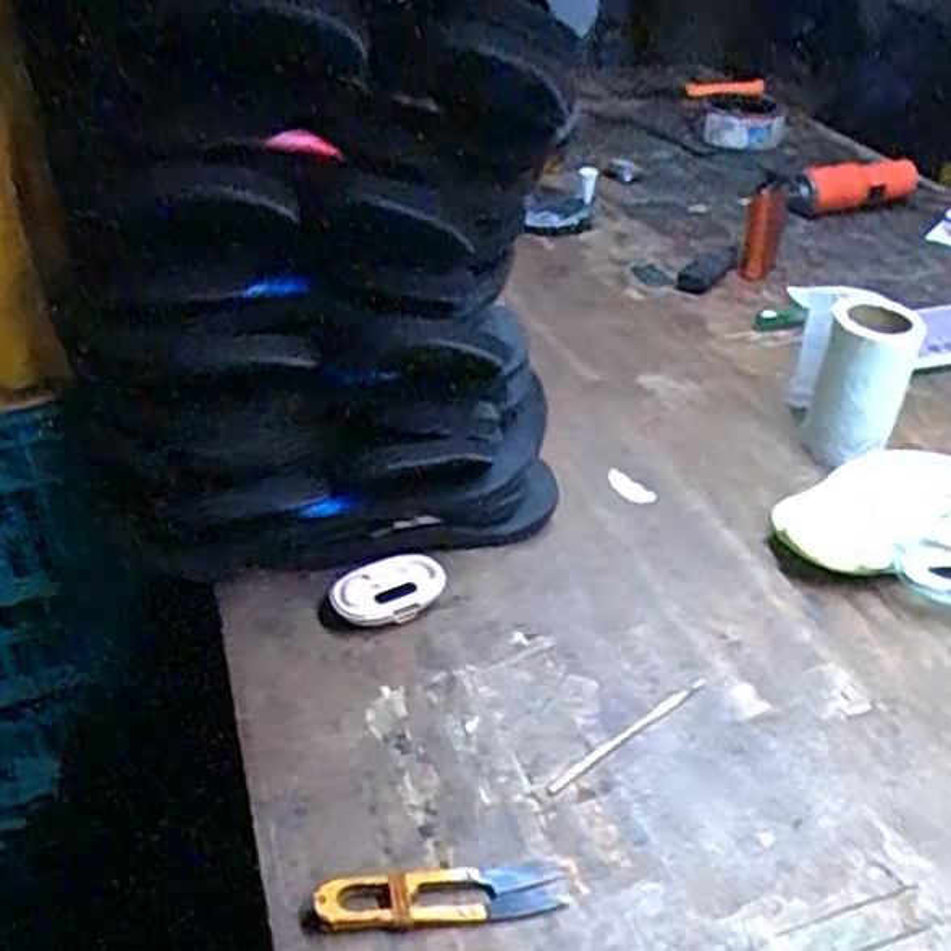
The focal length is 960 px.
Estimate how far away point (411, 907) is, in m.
0.396
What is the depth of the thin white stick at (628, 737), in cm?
47.4
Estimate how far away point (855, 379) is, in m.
0.630
